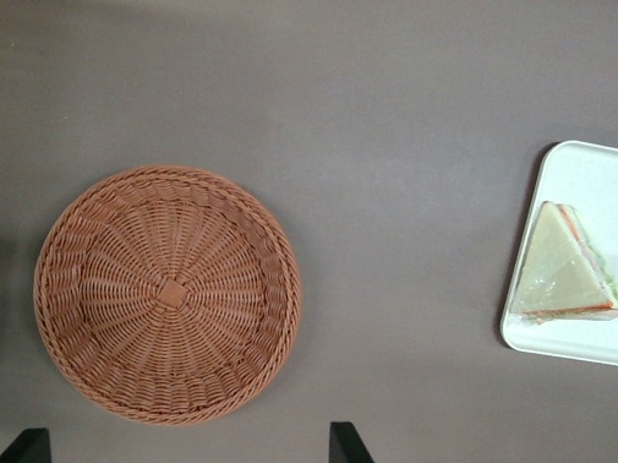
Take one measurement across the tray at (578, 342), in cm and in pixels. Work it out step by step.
Actual size ~ 26.8 cm
Edges: (570, 357), (601, 145)
Size in the image = sqrt((601 - 570)**2 + (357 - 145)**2) = 214 px
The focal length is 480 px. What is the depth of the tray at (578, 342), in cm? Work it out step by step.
Distance = focal length * actual size / size in the image = 480 * 26.8 / 214 = 60.1 cm
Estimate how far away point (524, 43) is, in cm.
54.9
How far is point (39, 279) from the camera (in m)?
0.513
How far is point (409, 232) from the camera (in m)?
0.580
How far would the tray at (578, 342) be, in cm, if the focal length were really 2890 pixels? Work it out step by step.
Distance = focal length * actual size / size in the image = 2890 * 26.8 / 214 = 361.9 cm
